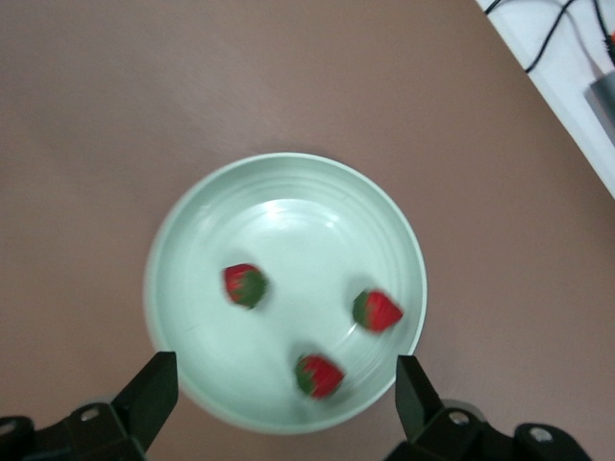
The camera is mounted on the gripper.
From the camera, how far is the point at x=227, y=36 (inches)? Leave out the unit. 11.5
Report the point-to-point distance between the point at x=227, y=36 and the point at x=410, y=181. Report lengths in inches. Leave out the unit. 7.3
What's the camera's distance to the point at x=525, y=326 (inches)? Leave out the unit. 11.4
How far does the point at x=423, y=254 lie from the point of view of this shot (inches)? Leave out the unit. 11.4
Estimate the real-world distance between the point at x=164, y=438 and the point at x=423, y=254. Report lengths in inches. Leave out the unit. 9.7
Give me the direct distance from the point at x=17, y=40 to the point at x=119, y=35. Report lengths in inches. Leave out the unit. 3.1
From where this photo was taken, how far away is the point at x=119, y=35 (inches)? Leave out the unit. 11.5
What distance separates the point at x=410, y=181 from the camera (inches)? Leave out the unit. 11.5
